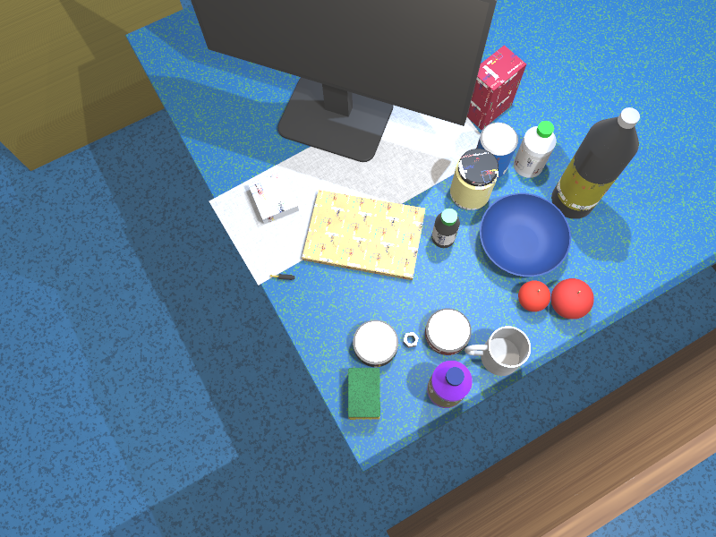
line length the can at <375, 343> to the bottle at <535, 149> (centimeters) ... 49
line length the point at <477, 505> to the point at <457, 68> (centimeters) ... 76
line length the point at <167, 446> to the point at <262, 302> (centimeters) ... 55
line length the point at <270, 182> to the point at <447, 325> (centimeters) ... 46
